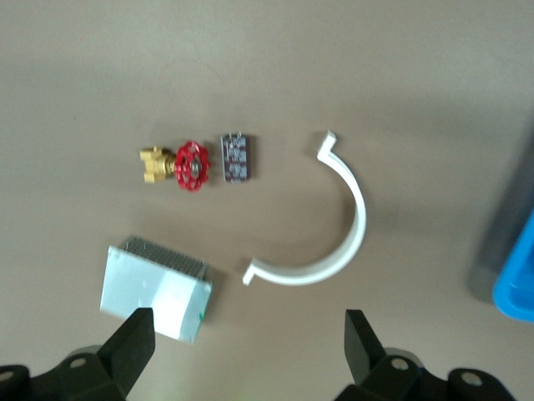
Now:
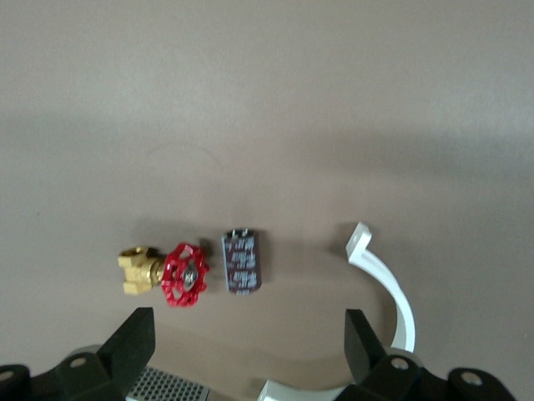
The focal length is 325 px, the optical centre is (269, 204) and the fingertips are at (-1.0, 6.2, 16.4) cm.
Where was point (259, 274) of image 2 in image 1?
[249, 167]
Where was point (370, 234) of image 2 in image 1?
[335, 138]
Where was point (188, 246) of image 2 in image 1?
[195, 143]
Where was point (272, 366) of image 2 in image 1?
[257, 246]
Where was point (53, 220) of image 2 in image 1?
[87, 123]
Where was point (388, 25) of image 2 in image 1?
out of view
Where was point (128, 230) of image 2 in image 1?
[147, 132]
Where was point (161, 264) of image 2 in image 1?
[173, 158]
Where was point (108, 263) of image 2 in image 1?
[131, 158]
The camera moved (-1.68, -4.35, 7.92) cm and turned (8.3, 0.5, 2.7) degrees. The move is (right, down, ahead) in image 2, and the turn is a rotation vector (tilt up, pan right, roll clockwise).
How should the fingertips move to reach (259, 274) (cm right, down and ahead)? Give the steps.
Same point in image 1: (249, 167)
Lens distortion: small
With the camera's turn undone = (249, 167) rotated by (-8.3, -0.5, -2.7) degrees = (246, 215)
Parallax in y = 215 - 274 = -59 px
Pixels from centre = 215 - 204 = 11 px
Depth = (focal length * move down - pixels from centre * move ahead) / parallax = (325 * (-4.35) - 11 * 7.92) / (-59) = (-1413.75 - 87.12) / (-59) = -1500.87 / (-59) = 25.4 cm
Right of the camera = (x - centre x) * depth / focal length = (259 - 269) * 25.4 / 325 = -0.8 cm
Down from the camera = (y - centre y) * depth / focal length = (274 - 204) * 25.4 / 325 = 5.5 cm
From the fingertips = (right, down, depth) - fingertips = (-0.8, 5.5, 25.4) - (-1.0, 6.2, 16.4) = (0.2, -0.7, 9.0) cm
Between the fingers? no
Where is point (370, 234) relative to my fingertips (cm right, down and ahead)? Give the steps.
Same point in image 1: (335, 138)
Lens distortion: small
With the camera's turn undone = (335, 138) rotated by (-8.3, -0.5, -2.7) degrees = (329, 183)
Parallax in y = 183 - 234 = -51 px
Pixels from centre = 183 - 204 = -21 px
Depth = (focal length * move down - pixels from centre * move ahead) / parallax = (325 * (-4.35) - (-21) * 7.92) / (-51) = (-1413.75 - (-166.32)) / (-51) = -1247.43 / (-51) = 24.5 cm
Right of the camera = (x - centre x) * depth / focal length = (370 - 269) * 24.5 / 325 = 7.6 cm
Down from the camera = (y - centre y) * depth / focal length = (234 - 204) * 24.5 / 325 = 2.3 cm
From the fingertips = (right, down, depth) - fingertips = (7.6, 2.3, 24.5) - (-1.0, 6.2, 16.4) = (8.6, -3.9, 8.1) cm
Between the fingers? no
